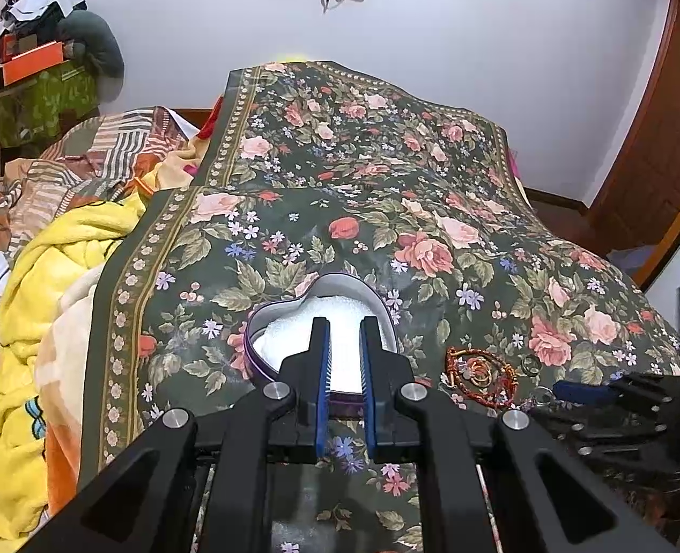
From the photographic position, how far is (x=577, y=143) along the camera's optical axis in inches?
61.16

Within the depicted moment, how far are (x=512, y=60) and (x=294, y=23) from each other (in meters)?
1.07

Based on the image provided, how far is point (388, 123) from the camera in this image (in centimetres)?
67.3

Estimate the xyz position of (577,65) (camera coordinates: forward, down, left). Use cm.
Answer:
(117.8, -112.3, -132.2)

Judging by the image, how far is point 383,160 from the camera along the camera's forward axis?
539 millimetres

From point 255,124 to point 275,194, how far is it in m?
0.27

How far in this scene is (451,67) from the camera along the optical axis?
125.4 centimetres

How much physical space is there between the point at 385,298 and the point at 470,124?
70.9 cm

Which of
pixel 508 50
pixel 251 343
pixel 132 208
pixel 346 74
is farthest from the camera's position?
pixel 508 50

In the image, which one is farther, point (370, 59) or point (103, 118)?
point (370, 59)

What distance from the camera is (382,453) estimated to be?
0.236ft

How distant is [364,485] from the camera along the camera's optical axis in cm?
16.2

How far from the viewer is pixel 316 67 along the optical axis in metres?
0.66

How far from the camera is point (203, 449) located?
6.6cm

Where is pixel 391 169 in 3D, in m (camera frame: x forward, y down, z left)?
(0.498, -0.167, -0.081)

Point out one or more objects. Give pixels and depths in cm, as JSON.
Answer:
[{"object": "heart tin", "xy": [259, 326], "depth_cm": 20.3}]

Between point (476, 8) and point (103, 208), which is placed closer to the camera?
point (103, 208)

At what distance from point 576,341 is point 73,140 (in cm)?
119.7
